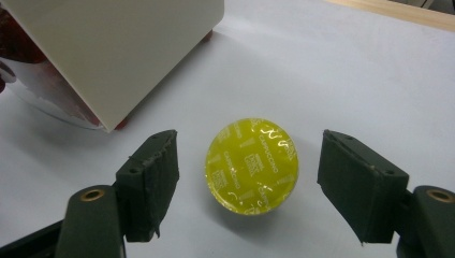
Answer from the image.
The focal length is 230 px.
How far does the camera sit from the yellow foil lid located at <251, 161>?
Its depth is about 12.6 centimeters.
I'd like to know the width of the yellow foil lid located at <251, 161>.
5.0 centimeters
